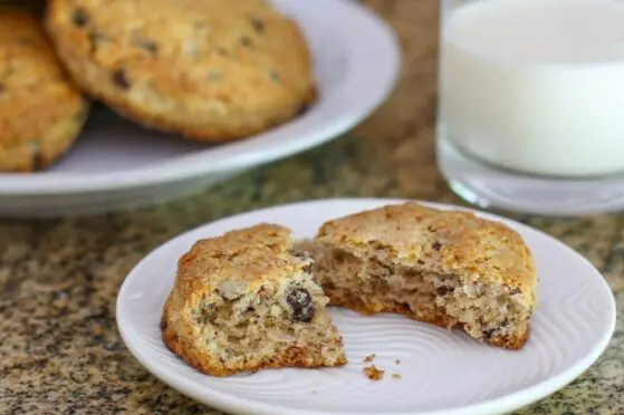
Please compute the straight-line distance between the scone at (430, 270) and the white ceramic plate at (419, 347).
I get 1.0 in.
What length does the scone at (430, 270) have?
That's around 3.0 in.
